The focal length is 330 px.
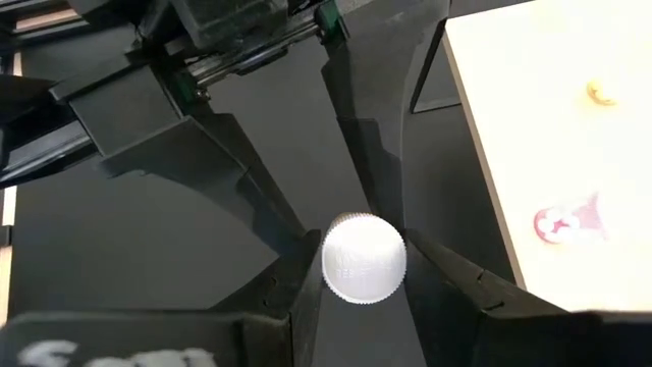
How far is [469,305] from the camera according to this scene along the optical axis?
0.061 meters

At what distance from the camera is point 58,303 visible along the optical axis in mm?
369

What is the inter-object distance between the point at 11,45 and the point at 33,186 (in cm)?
20.6

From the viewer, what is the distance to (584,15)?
22.8cm

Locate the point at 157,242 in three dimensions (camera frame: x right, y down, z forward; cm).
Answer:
(-19.4, 6.5, 37.4)

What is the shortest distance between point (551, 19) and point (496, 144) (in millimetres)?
103

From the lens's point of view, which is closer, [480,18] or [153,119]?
[153,119]

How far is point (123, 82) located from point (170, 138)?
0.054 ft

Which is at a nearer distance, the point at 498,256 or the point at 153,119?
the point at 153,119

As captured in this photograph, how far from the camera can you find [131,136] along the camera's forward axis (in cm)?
8.0

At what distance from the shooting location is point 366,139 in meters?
0.101

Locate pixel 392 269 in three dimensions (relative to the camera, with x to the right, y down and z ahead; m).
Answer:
(0.020, 0.026, 0.100)

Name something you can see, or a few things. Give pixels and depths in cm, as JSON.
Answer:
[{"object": "ribbed white cap", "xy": [364, 258], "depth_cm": 10.0}]

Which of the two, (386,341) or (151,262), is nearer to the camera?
(386,341)

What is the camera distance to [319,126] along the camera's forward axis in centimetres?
38.6

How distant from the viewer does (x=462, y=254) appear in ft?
1.112

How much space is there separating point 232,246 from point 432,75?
0.301 metres

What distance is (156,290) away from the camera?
0.361 metres
